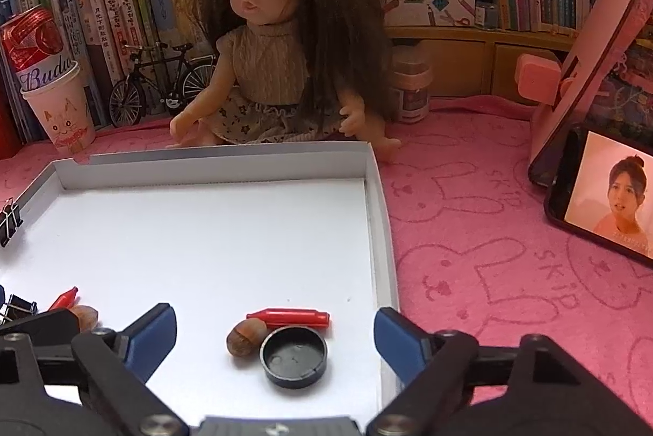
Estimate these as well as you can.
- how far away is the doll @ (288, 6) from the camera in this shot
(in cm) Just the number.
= 31.1
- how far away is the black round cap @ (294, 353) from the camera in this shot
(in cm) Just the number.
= 20.2
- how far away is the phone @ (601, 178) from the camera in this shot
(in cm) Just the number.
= 22.7
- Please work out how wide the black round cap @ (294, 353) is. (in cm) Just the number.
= 3.5
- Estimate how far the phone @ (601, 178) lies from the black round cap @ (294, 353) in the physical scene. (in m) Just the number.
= 0.254
